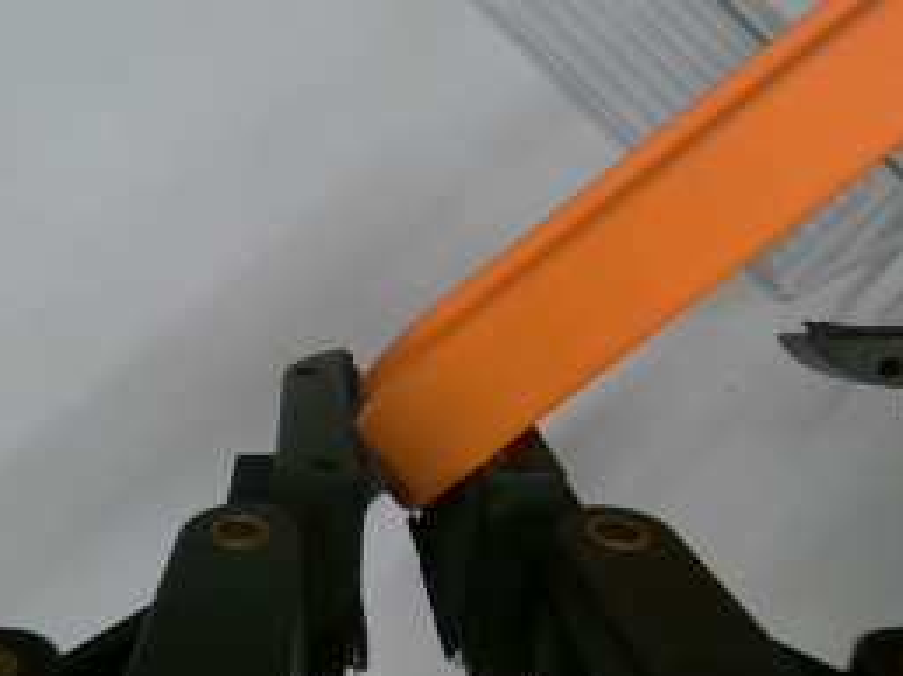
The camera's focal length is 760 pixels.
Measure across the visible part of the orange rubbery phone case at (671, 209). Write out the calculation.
True span ~ 1.7 cm
Endpoints: (630, 155), (722, 275)
Span in pixels = sqrt((722 - 630)**2 + (275 - 155)**2) = 151 px
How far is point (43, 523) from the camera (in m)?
0.248
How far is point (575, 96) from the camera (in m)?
0.295
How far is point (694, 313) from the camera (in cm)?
28.3
